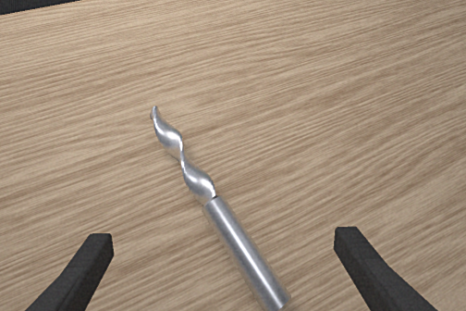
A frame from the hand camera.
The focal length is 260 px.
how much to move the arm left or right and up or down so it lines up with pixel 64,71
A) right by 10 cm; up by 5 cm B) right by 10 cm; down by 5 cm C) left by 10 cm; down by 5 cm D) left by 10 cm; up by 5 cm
D

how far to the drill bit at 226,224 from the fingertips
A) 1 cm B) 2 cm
B

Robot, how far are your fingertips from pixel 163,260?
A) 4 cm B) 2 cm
A

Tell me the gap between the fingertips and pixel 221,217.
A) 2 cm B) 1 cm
A

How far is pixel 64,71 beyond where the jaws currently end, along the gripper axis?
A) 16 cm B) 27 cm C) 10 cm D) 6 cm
C

